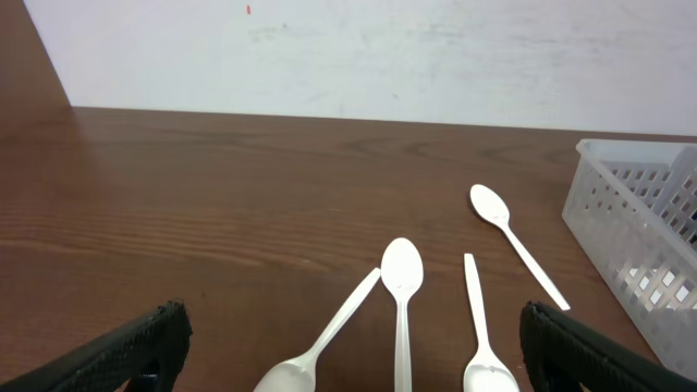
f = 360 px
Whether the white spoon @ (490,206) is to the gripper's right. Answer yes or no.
Yes
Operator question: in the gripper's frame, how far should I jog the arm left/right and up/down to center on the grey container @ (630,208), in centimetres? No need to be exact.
22 cm right, then 6 cm down
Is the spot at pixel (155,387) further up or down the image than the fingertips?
Down
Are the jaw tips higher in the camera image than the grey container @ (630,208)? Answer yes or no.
No
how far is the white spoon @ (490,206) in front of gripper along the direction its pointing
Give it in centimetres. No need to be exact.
~28 cm
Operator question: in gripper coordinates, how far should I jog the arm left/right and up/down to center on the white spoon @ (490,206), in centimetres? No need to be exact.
16 cm right, then 11 cm down
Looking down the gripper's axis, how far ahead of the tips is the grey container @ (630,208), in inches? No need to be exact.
~7 in
